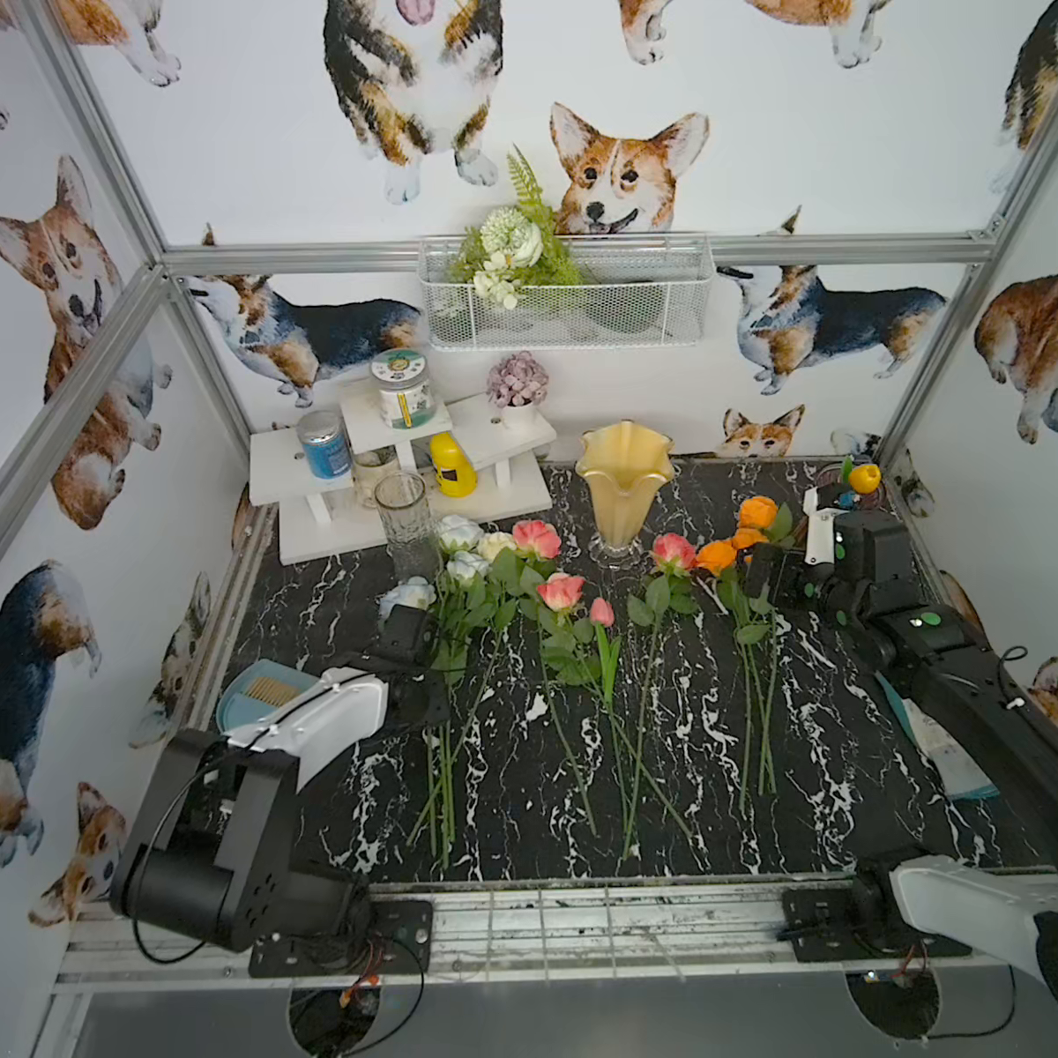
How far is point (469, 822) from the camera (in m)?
0.837
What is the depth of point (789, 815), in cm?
84.0
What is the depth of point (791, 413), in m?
1.216
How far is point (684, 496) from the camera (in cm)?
120.1
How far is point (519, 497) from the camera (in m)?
1.189
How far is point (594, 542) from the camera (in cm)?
111.0
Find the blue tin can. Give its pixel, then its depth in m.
(325, 439), 0.947 m
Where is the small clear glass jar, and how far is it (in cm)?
(371, 465), 111.5 cm
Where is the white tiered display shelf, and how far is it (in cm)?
(466, 461), 105.5 cm
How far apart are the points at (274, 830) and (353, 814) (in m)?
0.439
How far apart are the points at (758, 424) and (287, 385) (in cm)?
85.0
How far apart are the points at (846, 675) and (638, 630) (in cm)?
30.7
